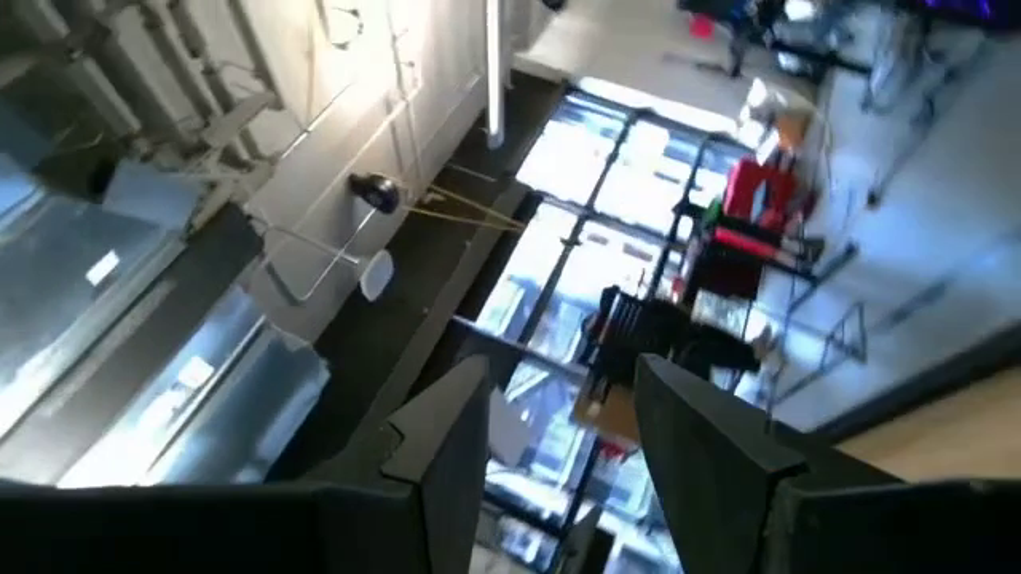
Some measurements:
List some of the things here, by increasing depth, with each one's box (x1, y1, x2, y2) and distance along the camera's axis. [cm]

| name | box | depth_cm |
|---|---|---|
| metal pipe | [13, 0, 142, 137] | 211.2 |
| black office chair | [582, 285, 691, 386] | 257.8 |
| metal pipe | [227, 0, 284, 110] | 269.1 |
| glass window | [487, 360, 595, 521] | 380.1 |
| black spotlight | [348, 174, 400, 215] | 403.3 |
| red object | [702, 158, 798, 300] | 419.2 |
| glass window | [477, 204, 576, 340] | 458.1 |
| metal pipe | [485, 0, 504, 150] | 499.4 |
| glass window | [595, 121, 734, 241] | 503.5 |
| glass window | [517, 96, 625, 204] | 518.6 |

